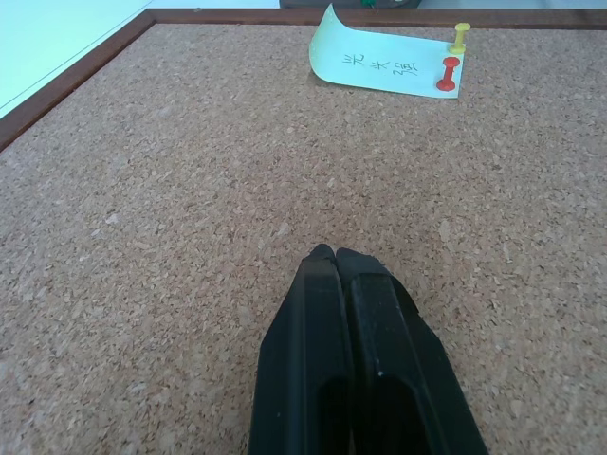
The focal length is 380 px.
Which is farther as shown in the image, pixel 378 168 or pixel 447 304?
pixel 378 168

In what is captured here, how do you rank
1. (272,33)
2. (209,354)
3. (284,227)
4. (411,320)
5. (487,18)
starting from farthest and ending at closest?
1. (272,33)
2. (487,18)
3. (284,227)
4. (209,354)
5. (411,320)

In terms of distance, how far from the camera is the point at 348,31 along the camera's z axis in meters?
0.19

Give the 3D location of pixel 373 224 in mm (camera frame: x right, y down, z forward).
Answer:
(22, -3, 117)

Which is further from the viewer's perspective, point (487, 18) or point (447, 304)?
point (487, 18)

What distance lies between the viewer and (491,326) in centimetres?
9.3

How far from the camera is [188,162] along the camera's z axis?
146 mm

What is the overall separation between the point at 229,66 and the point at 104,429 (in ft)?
0.56

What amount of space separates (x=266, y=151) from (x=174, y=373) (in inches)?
3.43

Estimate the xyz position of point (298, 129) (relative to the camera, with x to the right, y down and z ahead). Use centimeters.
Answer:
(-0.2, -4.3, 15.2)

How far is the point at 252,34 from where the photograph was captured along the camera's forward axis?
21.6 centimetres

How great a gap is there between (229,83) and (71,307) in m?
0.12

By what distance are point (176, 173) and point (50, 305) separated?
6.1cm

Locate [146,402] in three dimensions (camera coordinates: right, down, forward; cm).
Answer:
(-3.8, 4.1, 8.9)

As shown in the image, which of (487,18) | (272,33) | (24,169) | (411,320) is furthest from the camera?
(272,33)

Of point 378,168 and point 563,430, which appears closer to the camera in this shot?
point 563,430

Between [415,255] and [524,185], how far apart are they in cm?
4.8

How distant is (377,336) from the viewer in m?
0.06

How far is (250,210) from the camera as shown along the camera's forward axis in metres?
0.13

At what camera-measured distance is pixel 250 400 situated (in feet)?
0.29

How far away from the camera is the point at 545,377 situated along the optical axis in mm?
84

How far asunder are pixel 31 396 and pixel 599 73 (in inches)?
9.17

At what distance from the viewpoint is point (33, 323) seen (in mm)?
106
